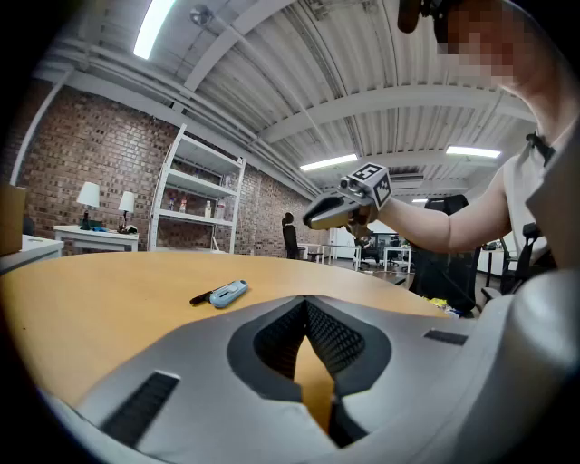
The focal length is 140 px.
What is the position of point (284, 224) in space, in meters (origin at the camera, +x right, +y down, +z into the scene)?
(-0.224, -0.045, 2.004)

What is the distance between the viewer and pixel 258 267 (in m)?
0.54

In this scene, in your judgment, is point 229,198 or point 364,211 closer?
point 364,211

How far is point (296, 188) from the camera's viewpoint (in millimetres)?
3954

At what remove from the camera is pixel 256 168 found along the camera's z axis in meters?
2.70

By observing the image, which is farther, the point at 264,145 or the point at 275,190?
the point at 275,190

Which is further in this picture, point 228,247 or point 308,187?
point 308,187

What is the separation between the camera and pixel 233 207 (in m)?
2.29

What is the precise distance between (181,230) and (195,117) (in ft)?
5.90

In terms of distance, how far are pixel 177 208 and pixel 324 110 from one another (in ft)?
8.32

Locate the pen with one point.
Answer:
(201, 296)

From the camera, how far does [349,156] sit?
7.062 feet

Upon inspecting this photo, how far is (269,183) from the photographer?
3062mm

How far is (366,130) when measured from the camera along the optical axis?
2.14 m

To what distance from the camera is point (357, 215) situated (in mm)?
258

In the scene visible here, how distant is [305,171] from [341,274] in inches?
136.59

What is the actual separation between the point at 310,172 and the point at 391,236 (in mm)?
3526

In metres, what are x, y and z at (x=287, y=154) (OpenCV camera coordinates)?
(-0.280, -1.743, 3.049)
